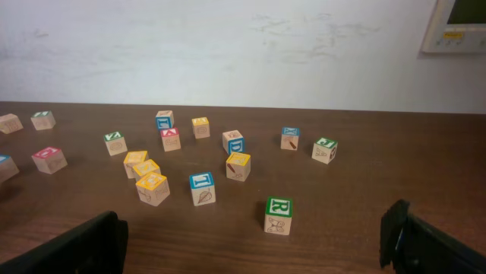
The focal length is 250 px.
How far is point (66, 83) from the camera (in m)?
0.654
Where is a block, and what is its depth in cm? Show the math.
Position in the image: (279, 205)
Endpoints: (276, 233), (281, 197)
Span in the image = √((281 − 276)² + (233 − 197)²) = 36 px
True span ≈ 4.2 cm
Depth = focal length × true span ÷ span in the image = 250 × 4.2 ÷ 36 = 29.2 cm
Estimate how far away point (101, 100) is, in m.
0.670
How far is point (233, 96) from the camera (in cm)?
63.3
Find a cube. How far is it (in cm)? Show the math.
Position in the image: (201, 181)
Endpoints: (200, 173), (205, 203)
Span in the image = √((205 − 200)² + (203 − 173)²) = 30 px
True span ≈ 4.1 cm
Depth = focal length × true span ÷ span in the image = 250 × 4.1 ÷ 30 = 34.2 cm
